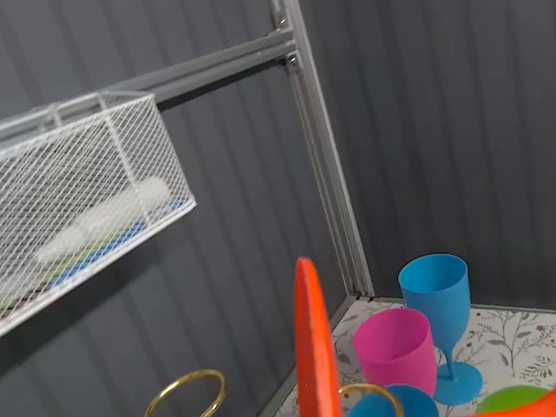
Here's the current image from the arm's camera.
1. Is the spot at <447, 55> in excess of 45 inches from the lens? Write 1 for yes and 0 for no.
0
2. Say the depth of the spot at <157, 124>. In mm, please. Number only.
462
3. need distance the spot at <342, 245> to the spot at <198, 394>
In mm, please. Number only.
389
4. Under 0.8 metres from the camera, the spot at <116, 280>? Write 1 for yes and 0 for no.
1
